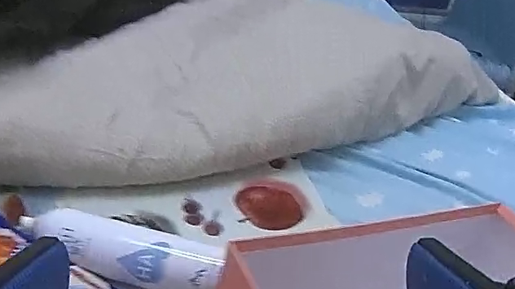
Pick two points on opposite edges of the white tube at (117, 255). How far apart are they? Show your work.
Physical size ≈ 5.6 cm
Endpoints: (111, 279), (126, 223)
Size in the image = √((126 − 111)² + (279 − 223)²) = 58 px
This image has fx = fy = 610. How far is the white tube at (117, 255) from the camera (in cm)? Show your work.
Distance from the camera = focal length × physical size / size in the image = 610 × 5.6 / 58 = 58.9 cm
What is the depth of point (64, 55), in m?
0.803
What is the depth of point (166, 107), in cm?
75.5
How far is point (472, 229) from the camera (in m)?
0.628
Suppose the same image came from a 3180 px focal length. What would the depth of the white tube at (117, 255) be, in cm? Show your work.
Distance from the camera = focal length × physical size / size in the image = 3180 × 5.6 / 58 = 307.0 cm
